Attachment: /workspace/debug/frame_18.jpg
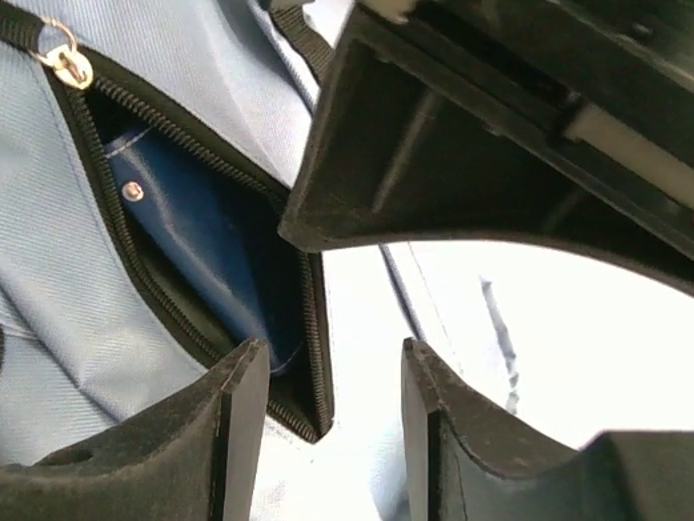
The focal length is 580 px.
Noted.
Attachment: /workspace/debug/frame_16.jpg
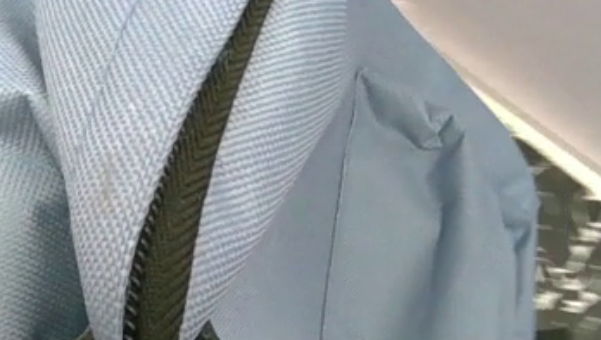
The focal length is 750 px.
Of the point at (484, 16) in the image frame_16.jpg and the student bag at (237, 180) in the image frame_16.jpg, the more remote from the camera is the point at (484, 16) in the image frame_16.jpg.
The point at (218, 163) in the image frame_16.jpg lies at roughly 4.0 in from the camera.
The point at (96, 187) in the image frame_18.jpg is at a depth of 6.9 in.
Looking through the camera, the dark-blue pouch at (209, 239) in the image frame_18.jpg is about 7.8 in away.
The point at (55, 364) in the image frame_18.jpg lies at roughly 6.8 in from the camera.
